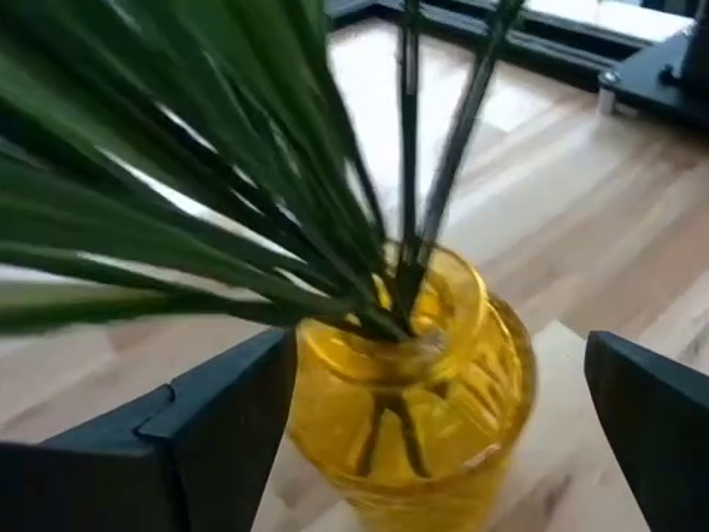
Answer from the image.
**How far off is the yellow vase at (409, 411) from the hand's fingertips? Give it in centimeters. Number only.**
1.8

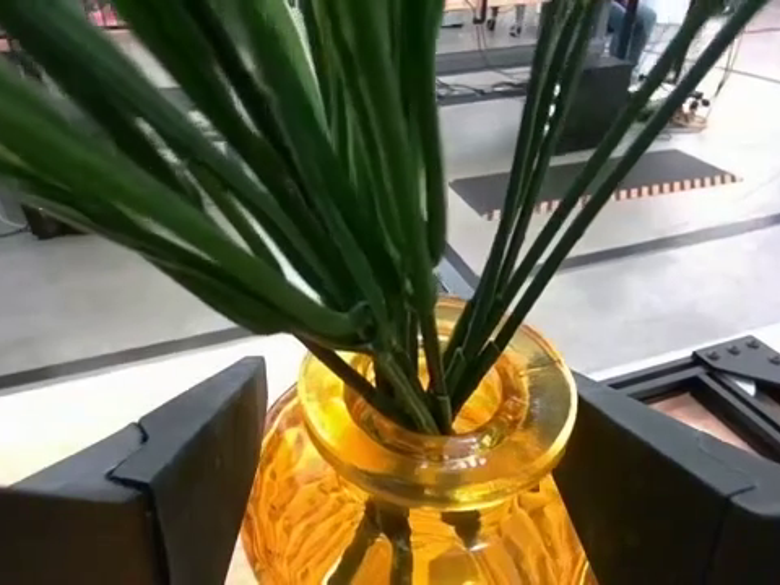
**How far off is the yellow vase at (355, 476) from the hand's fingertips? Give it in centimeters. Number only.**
2.6

